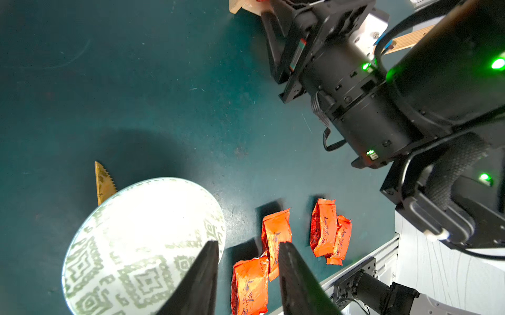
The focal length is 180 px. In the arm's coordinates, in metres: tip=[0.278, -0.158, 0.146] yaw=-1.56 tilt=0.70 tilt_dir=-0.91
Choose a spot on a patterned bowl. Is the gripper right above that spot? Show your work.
Patterned bowl: at (141, 239)
Going straight down, the gripper lands at: (194, 200)
Gap right in the picture ≈ -0.046 m
Gap up in the picture ≈ -0.035 m
Picture right, in the arm's axes = (cos(yaw), sin(yaw)) = (cos(-1.56), sin(-1.56)) = (0.011, -1.000)
Picture up, in the arm's axes = (-sin(yaw), cos(yaw)) = (1.000, 0.011)
Move = gap right * picture right + gap up * picture up = -0.046 * (0.011, -1.000) + (-0.035) * (1.000, 0.011) = (-0.036, 0.046) m
Goal = tip + move = (0.278, -0.158) + (-0.036, 0.046) = (0.242, -0.112) m
Distance to move = sqrt((-0.036)^2 + 0.046^2) = 0.058 m
Lined up (within 0.02 m)? 0.058 >= 0.02, so no
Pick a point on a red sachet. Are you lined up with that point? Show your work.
Red sachet: at (250, 279)
Going straight down, the gripper lands at: (194, 200)
Gap right in the picture ≈ 0.075 m
Gap up in the picture ≈ -0.118 m
Picture right, in the arm's axes = (cos(yaw), sin(yaw)) = (cos(-1.56), sin(-1.56)) = (0.011, -1.000)
Picture up, in the arm's axes = (-sin(yaw), cos(yaw)) = (1.000, 0.011)
Move = gap right * picture right + gap up * picture up = 0.075 * (0.011, -1.000) + (-0.118) * (1.000, 0.011) = (-0.117, -0.076) m
Goal = tip + move = (0.278, -0.158) + (-0.117, -0.076) = (0.161, -0.234) m
Distance to move = sqrt((-0.117)^2 + (-0.076)^2) = 0.140 m
Lined up (within 0.02 m)? 0.140 >= 0.02, so no
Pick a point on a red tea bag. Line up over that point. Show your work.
Red tea bag: at (323, 224)
Going straight down, the gripper lands at: (194, 200)
Gap right in the picture ≈ 0.240 m
Gap up in the picture ≈ -0.091 m
Picture right, in the arm's axes = (cos(yaw), sin(yaw)) = (cos(-1.56), sin(-1.56)) = (0.011, -1.000)
Picture up, in the arm's axes = (-sin(yaw), cos(yaw)) = (1.000, 0.011)
Move = gap right * picture right + gap up * picture up = 0.240 * (0.011, -1.000) + (-0.091) * (1.000, 0.011) = (-0.088, -0.241) m
Goal = tip + move = (0.278, -0.158) + (-0.088, -0.241) = (0.190, -0.399) m
Distance to move = sqrt((-0.088)^2 + (-0.241)^2) = 0.257 m
Already lined up (within 0.02 m)? 0.257 >= 0.02, so no
